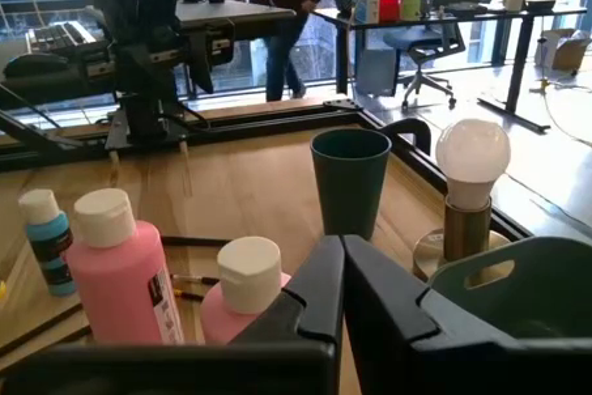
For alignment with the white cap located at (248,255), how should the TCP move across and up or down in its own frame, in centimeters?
Left: 3.5 cm, down: 3.7 cm.

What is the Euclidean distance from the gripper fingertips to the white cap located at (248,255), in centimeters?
About 7.7 cm.

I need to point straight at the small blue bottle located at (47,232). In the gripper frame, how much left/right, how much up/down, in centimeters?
Left: 23.6 cm, down: 11.7 cm.

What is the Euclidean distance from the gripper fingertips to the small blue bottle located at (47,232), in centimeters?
About 34.8 cm.

